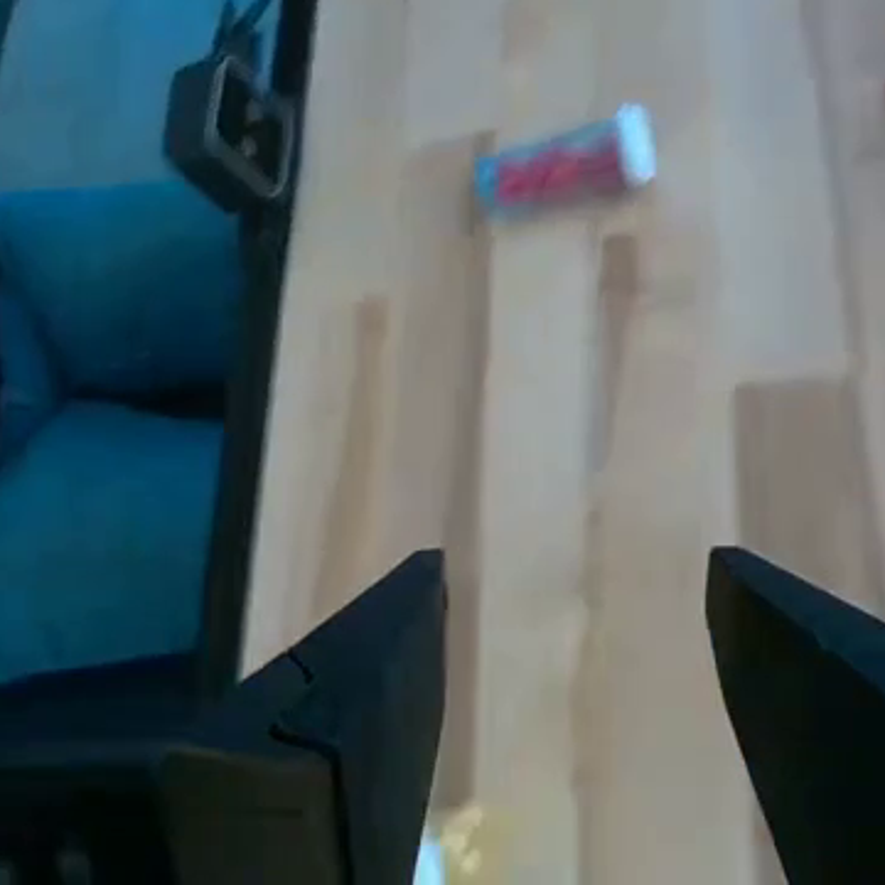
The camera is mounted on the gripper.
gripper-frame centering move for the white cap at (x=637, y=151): right by 0.03 m, up by 0.05 m
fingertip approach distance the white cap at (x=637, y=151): 0.21 m
